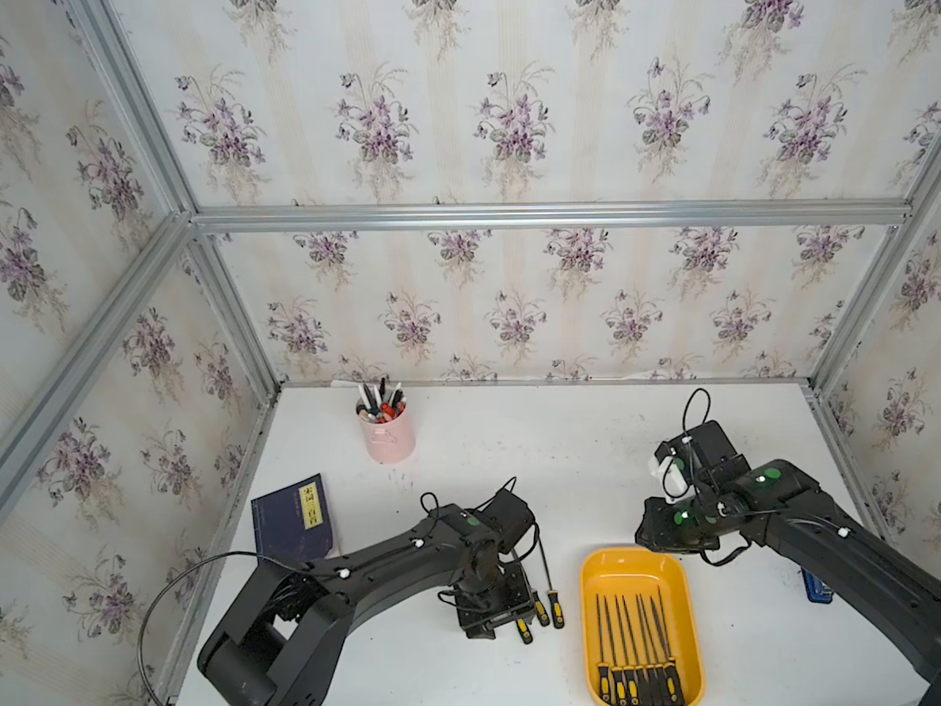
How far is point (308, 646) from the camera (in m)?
0.448
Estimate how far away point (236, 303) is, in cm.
108.0
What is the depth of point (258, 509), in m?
1.018
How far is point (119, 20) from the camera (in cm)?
76.1
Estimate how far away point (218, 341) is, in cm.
108.7
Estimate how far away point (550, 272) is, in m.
1.079
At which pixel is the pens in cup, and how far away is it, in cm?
(378, 405), 106.1 cm
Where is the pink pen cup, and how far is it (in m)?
(392, 440), 1.038 m
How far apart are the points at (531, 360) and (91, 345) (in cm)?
75.4
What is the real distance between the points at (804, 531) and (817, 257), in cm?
72.4
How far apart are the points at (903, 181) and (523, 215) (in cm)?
62.3
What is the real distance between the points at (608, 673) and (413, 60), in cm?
92.0
